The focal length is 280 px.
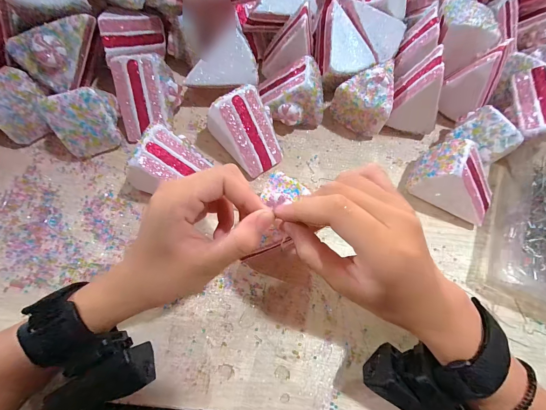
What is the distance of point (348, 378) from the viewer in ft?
0.79

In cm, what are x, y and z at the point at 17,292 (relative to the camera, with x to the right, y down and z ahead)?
(-23.2, 8.0, 25.0)

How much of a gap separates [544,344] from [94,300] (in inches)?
15.59

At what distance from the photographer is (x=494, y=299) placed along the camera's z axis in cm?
27.6

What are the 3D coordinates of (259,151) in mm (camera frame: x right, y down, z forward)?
(-15, -58, 299)

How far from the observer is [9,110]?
0.28 meters

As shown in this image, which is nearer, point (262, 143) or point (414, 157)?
point (262, 143)

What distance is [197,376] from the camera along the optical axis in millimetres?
234

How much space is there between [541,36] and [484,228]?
32.3cm

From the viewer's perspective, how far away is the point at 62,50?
0.28m

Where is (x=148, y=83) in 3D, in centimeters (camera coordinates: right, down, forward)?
(-13.4, -13.1, 29.6)

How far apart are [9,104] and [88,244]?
162 millimetres

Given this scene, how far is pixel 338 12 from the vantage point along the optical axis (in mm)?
321

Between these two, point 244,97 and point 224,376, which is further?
point 244,97

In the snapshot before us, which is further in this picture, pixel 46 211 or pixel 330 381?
pixel 46 211

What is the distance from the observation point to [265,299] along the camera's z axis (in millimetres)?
262

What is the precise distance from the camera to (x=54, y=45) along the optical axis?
277 mm

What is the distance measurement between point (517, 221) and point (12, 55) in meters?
0.56

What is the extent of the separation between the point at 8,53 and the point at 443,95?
486mm

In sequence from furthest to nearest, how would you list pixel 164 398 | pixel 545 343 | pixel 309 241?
1. pixel 545 343
2. pixel 164 398
3. pixel 309 241

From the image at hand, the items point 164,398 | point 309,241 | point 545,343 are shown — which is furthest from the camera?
point 545,343

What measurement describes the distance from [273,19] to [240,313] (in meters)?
0.34

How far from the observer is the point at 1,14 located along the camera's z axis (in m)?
0.27
